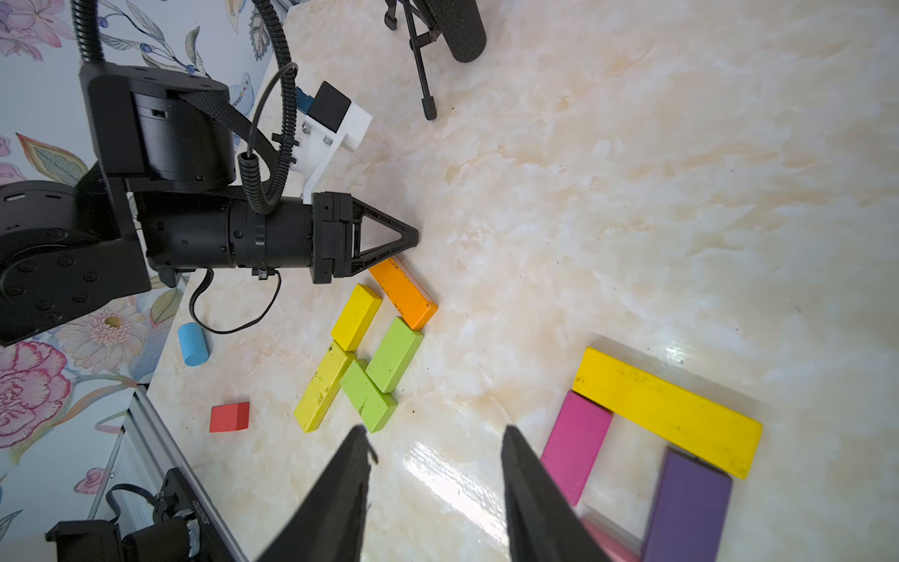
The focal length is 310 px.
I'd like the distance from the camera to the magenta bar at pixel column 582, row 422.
Approximately 8.2 in.
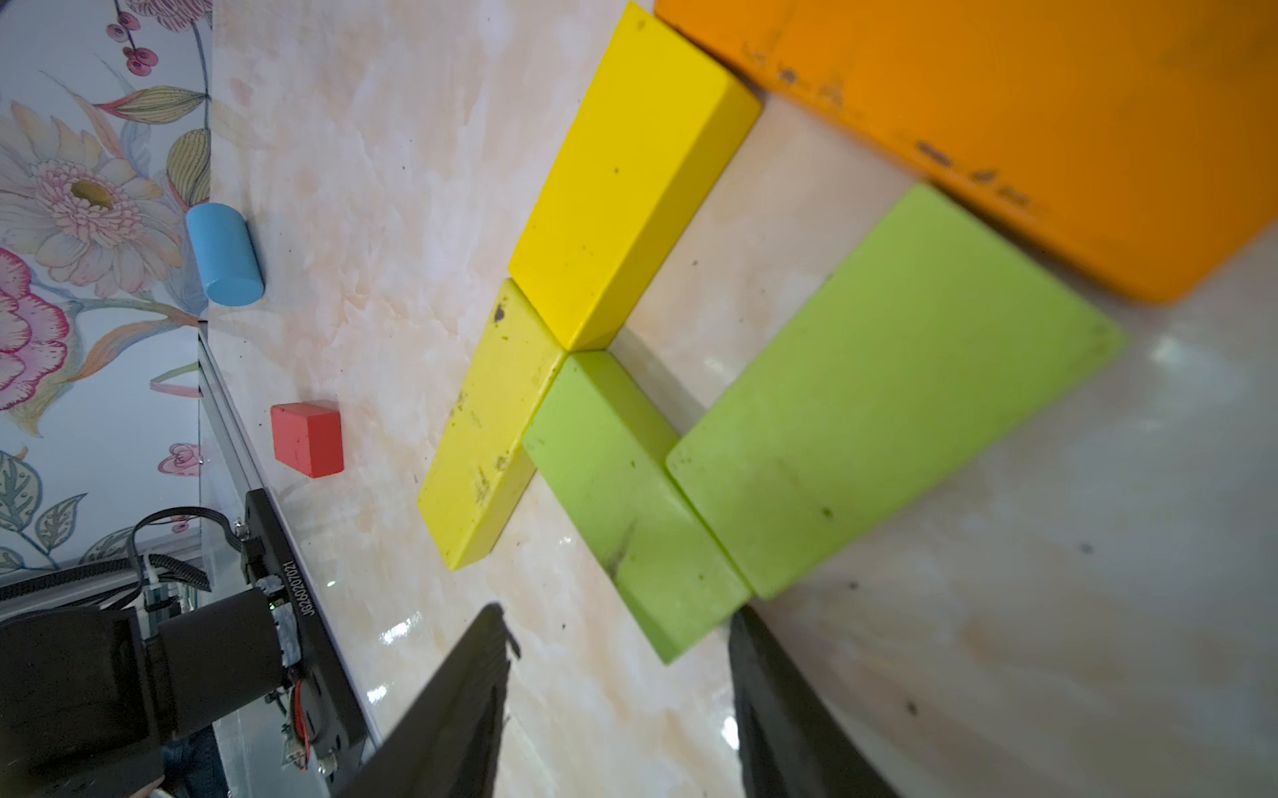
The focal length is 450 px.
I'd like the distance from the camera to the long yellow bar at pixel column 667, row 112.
Approximately 3.3 in.
